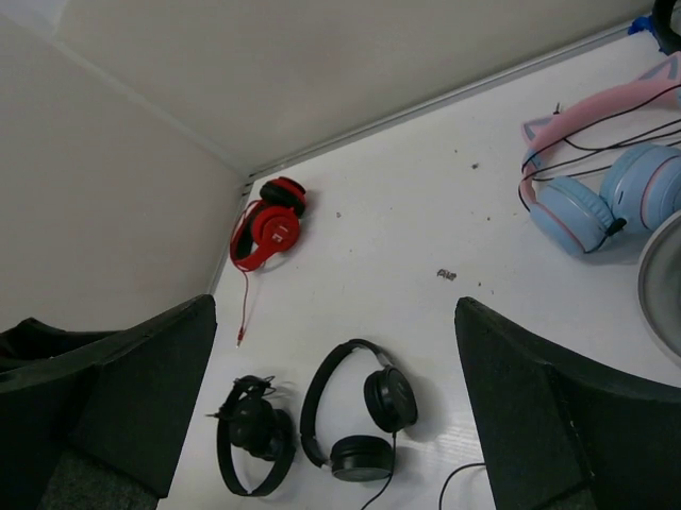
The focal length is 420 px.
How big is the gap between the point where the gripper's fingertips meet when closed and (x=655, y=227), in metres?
0.354

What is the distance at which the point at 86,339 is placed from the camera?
0.456 m

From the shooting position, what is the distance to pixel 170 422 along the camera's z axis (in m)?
0.113

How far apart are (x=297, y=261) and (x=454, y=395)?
0.389 metres

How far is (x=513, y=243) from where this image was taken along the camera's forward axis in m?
0.497

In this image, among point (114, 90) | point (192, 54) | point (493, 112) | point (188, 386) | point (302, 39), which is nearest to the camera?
point (188, 386)

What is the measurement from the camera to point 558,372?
80mm

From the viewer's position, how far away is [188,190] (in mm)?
973

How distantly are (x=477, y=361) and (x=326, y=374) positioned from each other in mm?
483

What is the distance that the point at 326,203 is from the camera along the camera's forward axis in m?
0.779

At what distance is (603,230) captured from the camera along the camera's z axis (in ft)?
1.244

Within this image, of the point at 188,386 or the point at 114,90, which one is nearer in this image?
the point at 188,386

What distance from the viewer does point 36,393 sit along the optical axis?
66mm

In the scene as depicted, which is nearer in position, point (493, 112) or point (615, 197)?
point (615, 197)

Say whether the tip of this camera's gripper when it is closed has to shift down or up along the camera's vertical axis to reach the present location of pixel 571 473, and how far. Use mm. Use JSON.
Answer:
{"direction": "down", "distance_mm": 19}

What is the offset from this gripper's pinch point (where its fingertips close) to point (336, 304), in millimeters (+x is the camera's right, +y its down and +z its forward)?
(-14, 61, 491)

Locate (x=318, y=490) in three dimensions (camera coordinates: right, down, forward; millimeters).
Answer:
(-38, 294, 511)

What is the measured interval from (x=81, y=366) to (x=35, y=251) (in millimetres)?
826

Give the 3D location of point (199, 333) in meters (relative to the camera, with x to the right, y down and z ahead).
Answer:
(-0.048, 0.026, 0.133)

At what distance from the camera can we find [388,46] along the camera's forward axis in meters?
0.668

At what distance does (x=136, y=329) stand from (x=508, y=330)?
0.096m

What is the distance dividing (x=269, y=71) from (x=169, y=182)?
35.6cm

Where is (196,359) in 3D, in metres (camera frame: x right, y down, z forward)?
(-0.048, 0.034, 0.130)

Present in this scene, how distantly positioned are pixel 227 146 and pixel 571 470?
104.7 cm

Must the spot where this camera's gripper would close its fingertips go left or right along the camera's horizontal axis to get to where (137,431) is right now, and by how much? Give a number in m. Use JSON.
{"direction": "left", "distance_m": 0.043}

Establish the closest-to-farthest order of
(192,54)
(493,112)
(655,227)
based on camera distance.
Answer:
(655,227) → (493,112) → (192,54)
